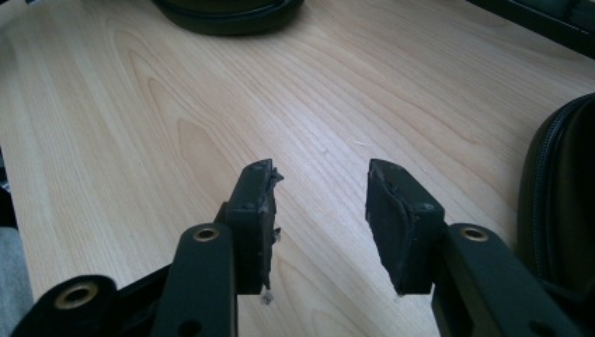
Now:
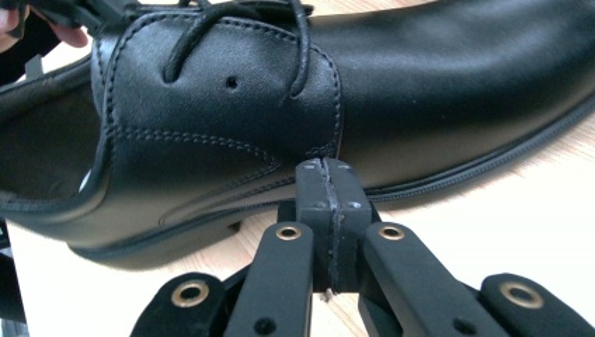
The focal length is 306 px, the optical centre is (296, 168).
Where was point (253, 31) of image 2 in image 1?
out of view
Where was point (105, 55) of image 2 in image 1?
out of view
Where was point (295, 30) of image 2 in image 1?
out of view
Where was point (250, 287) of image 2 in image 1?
on the gripper
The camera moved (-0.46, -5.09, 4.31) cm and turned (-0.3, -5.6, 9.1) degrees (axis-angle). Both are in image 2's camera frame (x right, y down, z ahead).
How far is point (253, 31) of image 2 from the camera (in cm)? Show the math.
Same point in image 1: out of view, so can't triangulate
Depth by eye ≈ 9.5 cm
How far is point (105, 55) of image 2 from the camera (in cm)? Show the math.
Same point in image 1: out of view, so can't triangulate
Depth by eye ≈ 8.9 cm
